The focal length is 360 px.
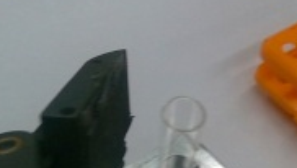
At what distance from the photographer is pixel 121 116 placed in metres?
0.10

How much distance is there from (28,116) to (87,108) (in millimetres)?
192

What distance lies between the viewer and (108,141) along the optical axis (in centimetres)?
8.6

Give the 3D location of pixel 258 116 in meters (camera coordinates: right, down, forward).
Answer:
(0.084, 0.025, 0.263)

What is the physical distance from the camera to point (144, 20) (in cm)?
33.7

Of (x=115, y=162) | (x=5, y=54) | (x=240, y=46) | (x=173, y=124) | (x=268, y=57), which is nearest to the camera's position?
(x=115, y=162)

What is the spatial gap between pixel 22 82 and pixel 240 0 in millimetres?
231

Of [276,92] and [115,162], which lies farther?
[276,92]

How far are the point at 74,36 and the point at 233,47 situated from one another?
0.14 meters

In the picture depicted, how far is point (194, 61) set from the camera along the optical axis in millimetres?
302

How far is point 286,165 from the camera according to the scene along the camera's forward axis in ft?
0.77

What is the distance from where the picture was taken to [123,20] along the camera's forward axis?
13.17 inches

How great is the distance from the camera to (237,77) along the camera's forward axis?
0.29 m

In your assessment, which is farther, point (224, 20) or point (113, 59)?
point (224, 20)

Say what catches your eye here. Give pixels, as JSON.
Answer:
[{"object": "glass tube", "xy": [178, 147]}]

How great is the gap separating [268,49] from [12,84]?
188 mm

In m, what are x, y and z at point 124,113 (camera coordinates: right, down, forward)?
(-0.006, 0.008, 0.097)

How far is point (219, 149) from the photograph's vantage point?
243 mm
